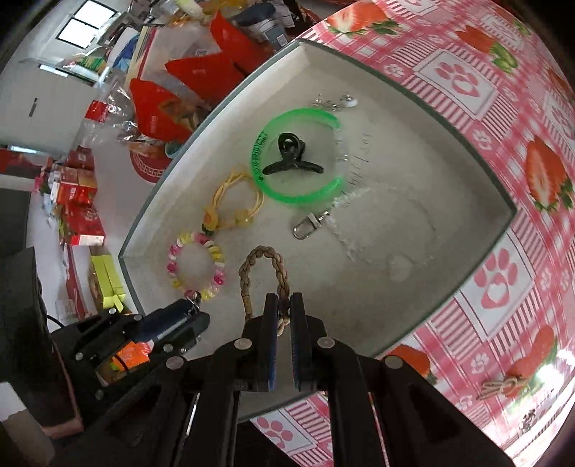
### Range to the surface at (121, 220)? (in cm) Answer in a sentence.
From the lens, the surface at (121, 220) is about 122.0 centimetres away.

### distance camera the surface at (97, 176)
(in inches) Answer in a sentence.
The depth of the surface at (97, 176) is 58.7 inches.

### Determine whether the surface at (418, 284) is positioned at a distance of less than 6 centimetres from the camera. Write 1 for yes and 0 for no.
0

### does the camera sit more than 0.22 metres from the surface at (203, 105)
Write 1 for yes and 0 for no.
1

